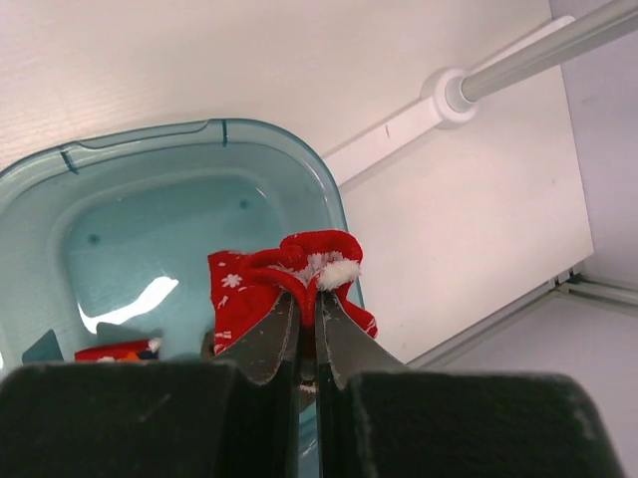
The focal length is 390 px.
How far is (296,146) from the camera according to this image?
0.953ft

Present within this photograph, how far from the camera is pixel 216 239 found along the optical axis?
13.97 inches

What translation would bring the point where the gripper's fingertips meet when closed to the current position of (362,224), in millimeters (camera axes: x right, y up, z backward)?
(49, 38, -256)

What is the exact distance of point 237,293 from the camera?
0.146m

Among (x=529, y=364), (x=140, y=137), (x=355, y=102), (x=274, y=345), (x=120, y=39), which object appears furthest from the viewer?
(x=529, y=364)

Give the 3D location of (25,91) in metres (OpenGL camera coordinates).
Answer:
(-0.223, 0.115, -0.293)

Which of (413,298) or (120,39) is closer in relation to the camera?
(120,39)

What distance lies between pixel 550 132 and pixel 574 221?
126mm

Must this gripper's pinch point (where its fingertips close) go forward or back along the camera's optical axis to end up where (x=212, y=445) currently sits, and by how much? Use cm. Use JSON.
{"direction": "back", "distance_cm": 11.4}

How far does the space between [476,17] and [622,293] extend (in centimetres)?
39.1

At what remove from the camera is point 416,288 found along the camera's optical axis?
0.438 m

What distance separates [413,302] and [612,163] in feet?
0.989

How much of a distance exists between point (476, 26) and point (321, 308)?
0.438 metres

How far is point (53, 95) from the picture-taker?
0.299 metres

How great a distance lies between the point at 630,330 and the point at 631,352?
0.137 feet

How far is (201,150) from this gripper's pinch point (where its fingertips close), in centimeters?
18.6

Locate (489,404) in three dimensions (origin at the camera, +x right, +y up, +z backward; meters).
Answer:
(0.014, -0.014, -0.032)

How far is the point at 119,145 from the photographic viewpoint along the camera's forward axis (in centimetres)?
25.5

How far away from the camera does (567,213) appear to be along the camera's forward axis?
51.0 cm

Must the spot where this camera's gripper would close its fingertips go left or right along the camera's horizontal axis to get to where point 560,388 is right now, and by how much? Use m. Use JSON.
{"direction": "right", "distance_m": 0.025}

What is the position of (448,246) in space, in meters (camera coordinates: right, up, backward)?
(0.148, -0.005, -0.446)

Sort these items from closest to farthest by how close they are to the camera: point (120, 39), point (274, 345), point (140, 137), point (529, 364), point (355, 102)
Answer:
point (274, 345), point (140, 137), point (120, 39), point (355, 102), point (529, 364)

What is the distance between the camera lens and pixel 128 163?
0.287 meters

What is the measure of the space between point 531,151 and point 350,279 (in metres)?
0.442

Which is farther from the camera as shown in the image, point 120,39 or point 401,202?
point 401,202

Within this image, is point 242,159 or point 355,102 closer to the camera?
point 242,159

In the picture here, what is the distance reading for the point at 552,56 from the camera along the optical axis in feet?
0.959
